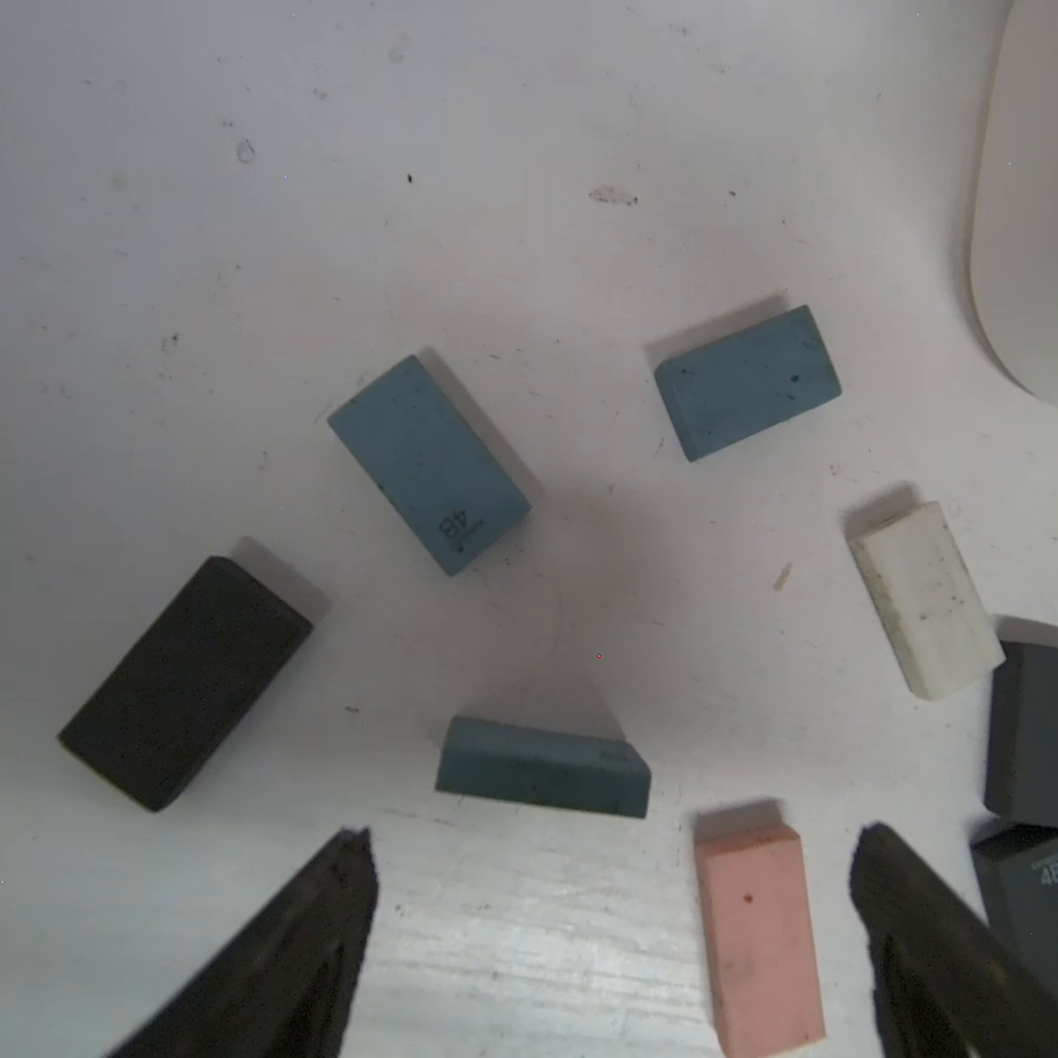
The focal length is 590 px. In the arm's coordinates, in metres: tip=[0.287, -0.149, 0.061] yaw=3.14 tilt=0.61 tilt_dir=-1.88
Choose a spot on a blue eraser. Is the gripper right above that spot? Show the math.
Blue eraser: at (540, 766)
Where the gripper would land: (578, 794)
Gap right in the picture ≈ -0.008 m
Gap up in the picture ≈ 0.006 m
Picture right, in the arm's axes = (cos(yaw), sin(yaw)) = (cos(3.14), sin(3.14)) = (-1.000, 0.002)
Picture up, in the arm's axes = (-sin(yaw), cos(yaw)) = (-0.002, -1.000)
Move = gap right · picture right + gap up · picture up = -0.008 · (-1.000, 0.002) + 0.006 · (-0.002, -1.000) = (0.008, -0.006) m
Goal = tip + move = (0.287, -0.149) + (0.008, -0.006) = (0.295, -0.155) m
Distance to move = √(0.008² + (-0.006)²) = 0.010 m
Lined up (within 0.02 m)? 0.010 < 0.02, so yes
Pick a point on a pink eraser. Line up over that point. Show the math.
Pink eraser: at (760, 935)
Where the gripper would land: (578, 794)
Gap right in the picture ≈ 0.045 m
Gap up in the picture ≈ -0.037 m
Picture right, in the arm's axes = (cos(yaw), sin(yaw)) = (cos(3.14), sin(3.14)) = (-1.000, 0.002)
Picture up, in the arm's axes = (-sin(yaw), cos(yaw)) = (-0.002, -1.000)
Move = gap right · picture right + gap up · picture up = 0.045 · (-1.000, 0.002) + (-0.037) · (-0.002, -1.000) = (-0.045, 0.037) m
Goal = tip + move = (0.287, -0.149) + (-0.045, 0.037) = (0.242, -0.112) m
Distance to move = √((-0.045)² + 0.037²) = 0.058 m
Lined up before moving (within 0.02 m)? 0.058 ≥ 0.02, so no
